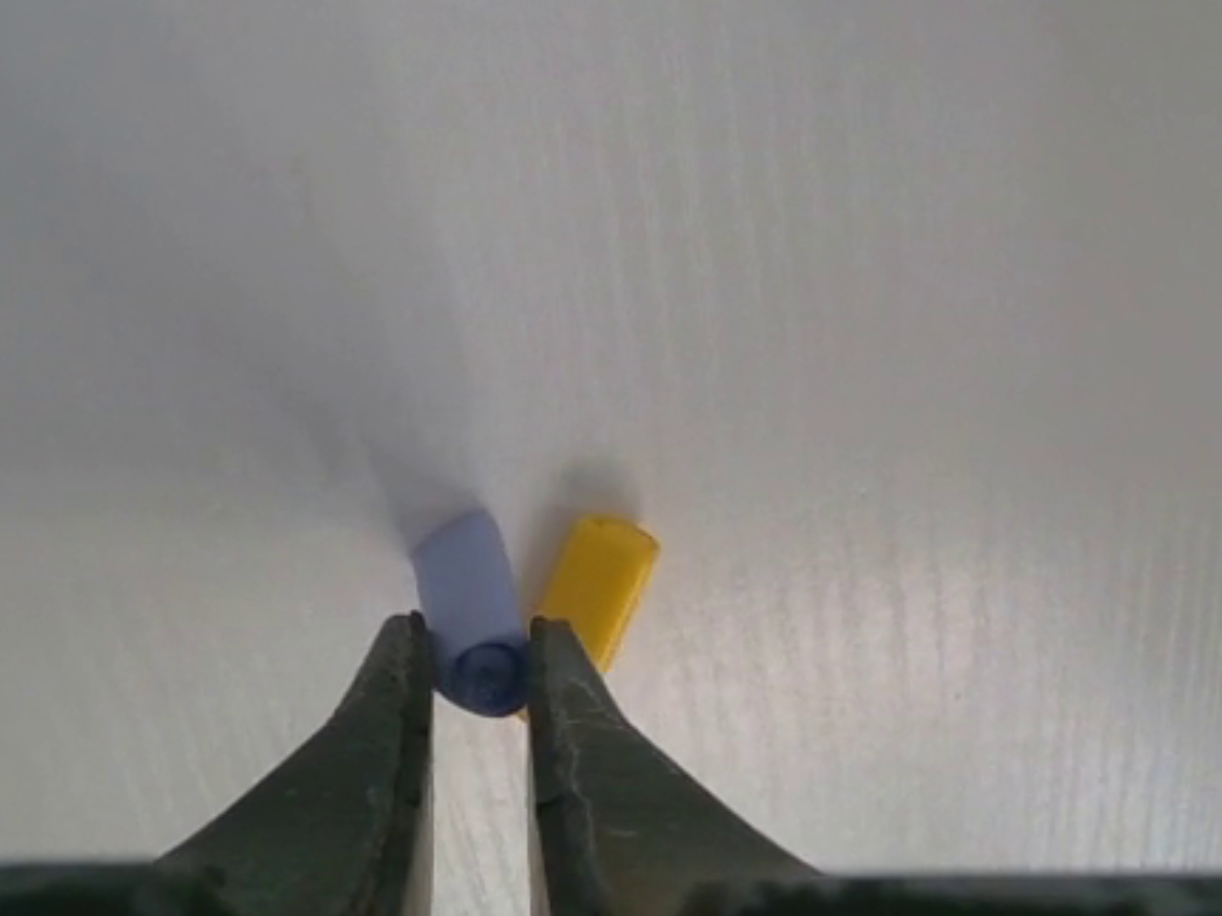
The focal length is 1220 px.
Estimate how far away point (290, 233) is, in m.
0.141
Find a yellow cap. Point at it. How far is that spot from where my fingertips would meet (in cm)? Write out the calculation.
Where the fingertips would meet: pixel (487, 641), depth ≈ 14.9 cm
Yellow cap: pixel (605, 554), depth ≈ 16.5 cm
Forward = object depth - fingertip depth = 16.5 - 14.9 = 1.6 cm
Right of the fingertips ≈ 1.6 cm
Down from the fingertips ≈ -1.0 cm
Straight-line distance = sqrt(forward^2 + right^2 + down^2) = sqrt(1.6^2 + 1.6^2 + (-1.0)^2) = 2.5 cm
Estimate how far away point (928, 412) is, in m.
0.174
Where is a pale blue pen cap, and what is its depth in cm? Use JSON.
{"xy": [455, 560], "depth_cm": 16.1}
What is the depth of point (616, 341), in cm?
15.7
